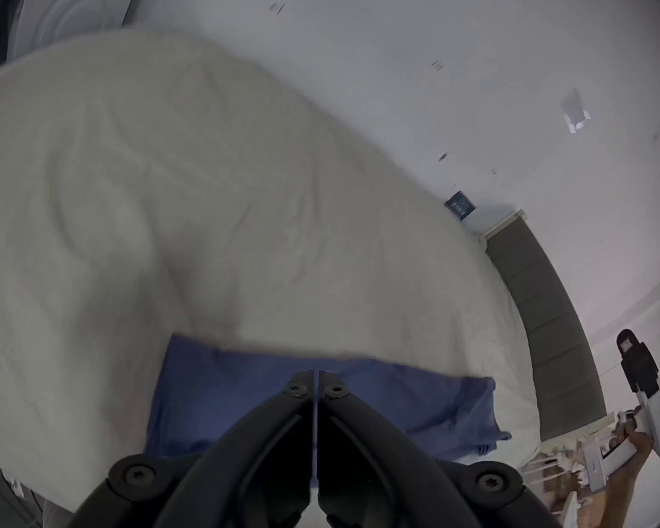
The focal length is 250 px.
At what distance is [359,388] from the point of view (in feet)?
0.963

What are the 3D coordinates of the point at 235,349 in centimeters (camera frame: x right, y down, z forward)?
(-9.1, 8.3, 22.9)

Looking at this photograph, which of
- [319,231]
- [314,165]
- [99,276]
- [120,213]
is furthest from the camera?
[314,165]

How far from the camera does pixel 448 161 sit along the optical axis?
1.106 m

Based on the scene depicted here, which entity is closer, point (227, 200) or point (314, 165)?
point (227, 200)

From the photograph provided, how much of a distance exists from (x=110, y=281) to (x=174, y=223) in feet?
0.328

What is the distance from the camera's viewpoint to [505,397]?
57.6 cm

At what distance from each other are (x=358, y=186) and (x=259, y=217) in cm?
34.9

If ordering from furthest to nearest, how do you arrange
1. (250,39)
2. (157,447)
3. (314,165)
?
1. (250,39)
2. (314,165)
3. (157,447)

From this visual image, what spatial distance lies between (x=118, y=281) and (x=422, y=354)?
0.456 metres

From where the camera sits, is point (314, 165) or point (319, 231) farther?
point (314, 165)

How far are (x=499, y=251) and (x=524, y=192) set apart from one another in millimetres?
400

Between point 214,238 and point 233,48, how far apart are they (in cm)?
98.4

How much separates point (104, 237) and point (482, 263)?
4.287ft

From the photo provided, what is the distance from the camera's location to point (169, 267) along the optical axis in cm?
22.2

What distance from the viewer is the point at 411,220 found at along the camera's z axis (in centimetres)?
73.2

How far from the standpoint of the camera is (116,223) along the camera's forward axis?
199mm

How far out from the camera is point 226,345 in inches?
8.85

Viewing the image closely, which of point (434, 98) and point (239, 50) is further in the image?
point (434, 98)

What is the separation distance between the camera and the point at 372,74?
83.4 centimetres

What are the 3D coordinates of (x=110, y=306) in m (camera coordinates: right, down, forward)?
(-0.190, 0.038, 0.165)

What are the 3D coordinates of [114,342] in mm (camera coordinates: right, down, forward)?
(-178, 66, 155)

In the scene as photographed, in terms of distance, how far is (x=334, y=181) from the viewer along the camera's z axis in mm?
542
